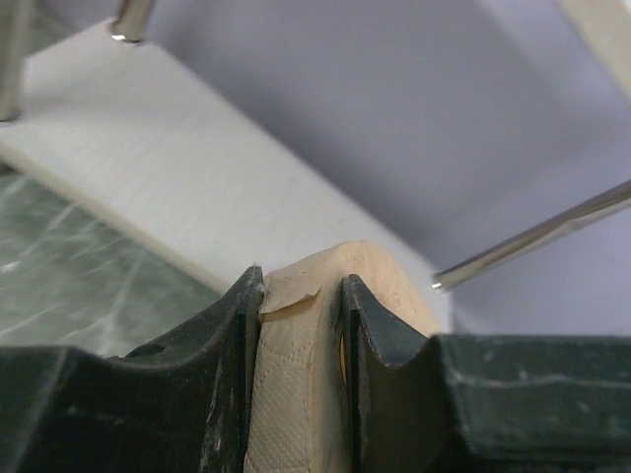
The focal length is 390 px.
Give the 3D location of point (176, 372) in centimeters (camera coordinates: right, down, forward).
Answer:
(-2.3, 2.2, 6.1)

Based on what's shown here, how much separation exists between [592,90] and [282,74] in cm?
32.0

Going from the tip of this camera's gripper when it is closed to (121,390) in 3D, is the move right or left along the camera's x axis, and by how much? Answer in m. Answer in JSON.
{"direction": "left", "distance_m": 0.022}

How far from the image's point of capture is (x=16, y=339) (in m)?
0.262

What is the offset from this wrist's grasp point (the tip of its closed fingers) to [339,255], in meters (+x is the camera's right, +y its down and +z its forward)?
(0.009, -0.009, -0.009)

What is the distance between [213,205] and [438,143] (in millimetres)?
275

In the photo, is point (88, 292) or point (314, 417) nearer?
point (314, 417)

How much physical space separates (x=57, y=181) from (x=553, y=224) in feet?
1.527

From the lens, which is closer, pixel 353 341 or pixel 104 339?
pixel 353 341

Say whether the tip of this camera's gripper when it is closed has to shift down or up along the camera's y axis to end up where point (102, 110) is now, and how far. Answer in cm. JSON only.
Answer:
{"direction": "up", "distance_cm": 11.8}

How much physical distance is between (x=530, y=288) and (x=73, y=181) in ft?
1.927

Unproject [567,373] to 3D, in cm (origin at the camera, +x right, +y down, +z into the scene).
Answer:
(2.0, 1.2, 3.2)

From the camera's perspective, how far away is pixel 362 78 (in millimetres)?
425

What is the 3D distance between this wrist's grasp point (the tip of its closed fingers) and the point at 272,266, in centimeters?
20.9

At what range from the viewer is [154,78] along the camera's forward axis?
0.371 meters

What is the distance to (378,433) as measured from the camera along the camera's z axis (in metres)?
0.068

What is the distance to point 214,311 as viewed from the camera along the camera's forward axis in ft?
0.333

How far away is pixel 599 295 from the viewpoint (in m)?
0.547

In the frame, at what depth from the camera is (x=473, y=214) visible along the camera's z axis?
517 mm

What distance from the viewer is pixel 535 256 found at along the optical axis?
538 millimetres

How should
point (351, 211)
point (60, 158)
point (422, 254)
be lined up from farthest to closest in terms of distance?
point (422, 254) → point (351, 211) → point (60, 158)

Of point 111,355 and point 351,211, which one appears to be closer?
point 111,355

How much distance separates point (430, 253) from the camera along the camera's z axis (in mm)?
578

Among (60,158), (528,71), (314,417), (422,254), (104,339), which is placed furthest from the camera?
(422,254)

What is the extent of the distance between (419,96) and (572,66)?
14.7 centimetres

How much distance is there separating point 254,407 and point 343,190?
0.436 meters

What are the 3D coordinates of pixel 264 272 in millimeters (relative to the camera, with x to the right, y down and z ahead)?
(-52, 34, 345)
